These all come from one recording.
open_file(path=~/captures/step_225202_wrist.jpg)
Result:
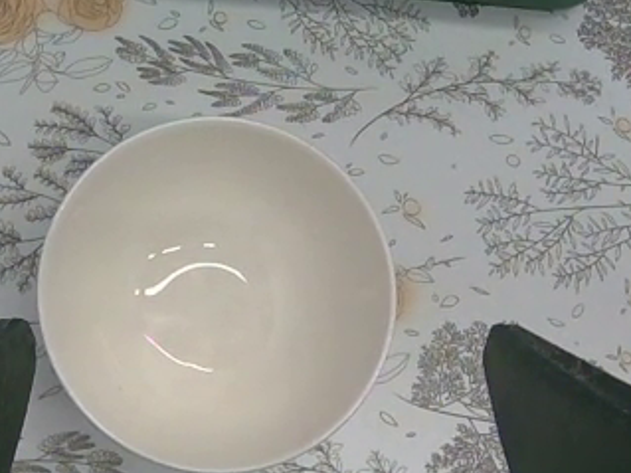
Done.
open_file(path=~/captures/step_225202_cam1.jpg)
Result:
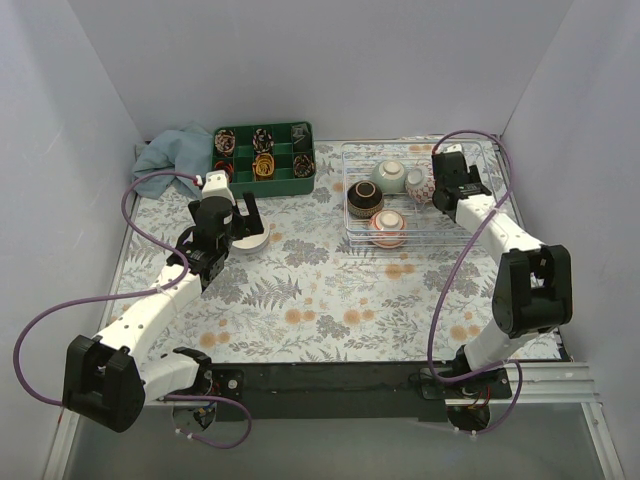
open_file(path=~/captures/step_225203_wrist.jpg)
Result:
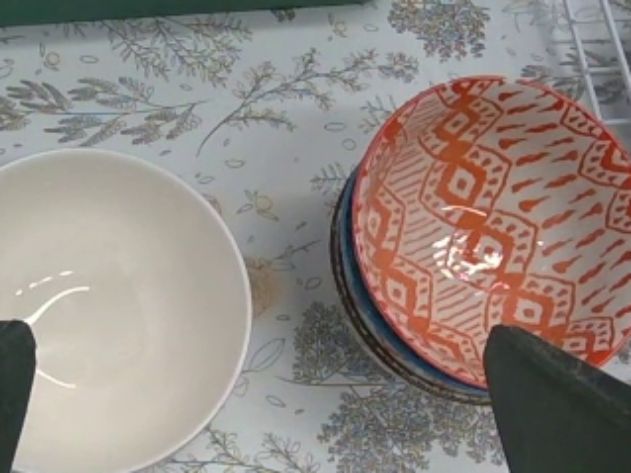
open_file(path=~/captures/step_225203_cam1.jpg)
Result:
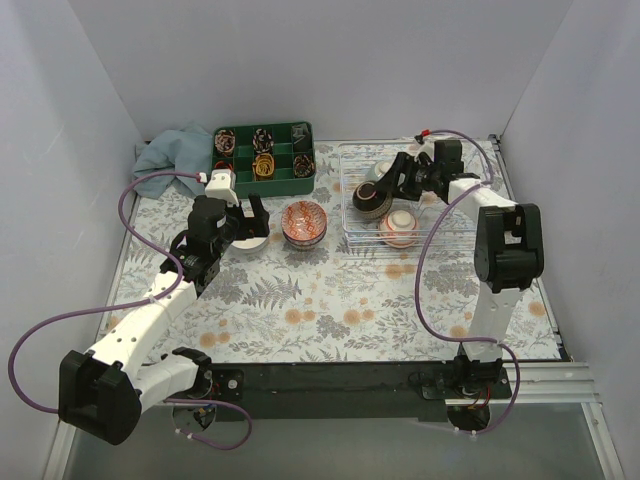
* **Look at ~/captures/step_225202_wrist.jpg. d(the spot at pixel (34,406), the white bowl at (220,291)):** 0.084 m
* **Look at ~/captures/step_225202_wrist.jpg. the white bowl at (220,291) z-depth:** 0.313 m
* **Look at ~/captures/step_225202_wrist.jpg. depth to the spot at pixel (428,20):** 0.368 m
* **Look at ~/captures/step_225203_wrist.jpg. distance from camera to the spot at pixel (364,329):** 0.290 m
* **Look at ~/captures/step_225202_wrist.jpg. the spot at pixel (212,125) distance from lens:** 0.263 m
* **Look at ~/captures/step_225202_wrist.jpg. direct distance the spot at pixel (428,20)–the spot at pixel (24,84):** 0.185 m
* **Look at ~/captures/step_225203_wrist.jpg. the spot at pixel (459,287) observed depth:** 0.325 m
